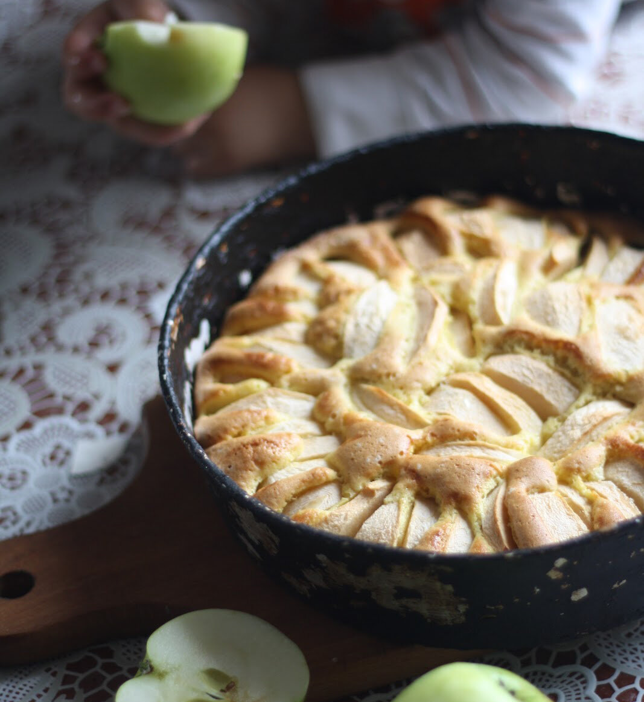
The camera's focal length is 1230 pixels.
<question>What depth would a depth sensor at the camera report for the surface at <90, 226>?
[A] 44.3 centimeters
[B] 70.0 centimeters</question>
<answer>[B] 70.0 centimeters</answer>
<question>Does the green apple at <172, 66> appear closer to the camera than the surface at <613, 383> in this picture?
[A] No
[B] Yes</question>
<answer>[A] No</answer>
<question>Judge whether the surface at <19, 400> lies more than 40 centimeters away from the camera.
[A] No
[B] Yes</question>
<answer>[B] Yes</answer>
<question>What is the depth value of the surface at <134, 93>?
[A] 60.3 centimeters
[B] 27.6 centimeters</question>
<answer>[A] 60.3 centimeters</answer>
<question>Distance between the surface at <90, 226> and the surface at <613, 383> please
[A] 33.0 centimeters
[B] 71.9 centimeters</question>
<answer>[A] 33.0 centimeters</answer>
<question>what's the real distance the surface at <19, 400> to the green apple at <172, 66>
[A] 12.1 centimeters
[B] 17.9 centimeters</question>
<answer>[B] 17.9 centimeters</answer>
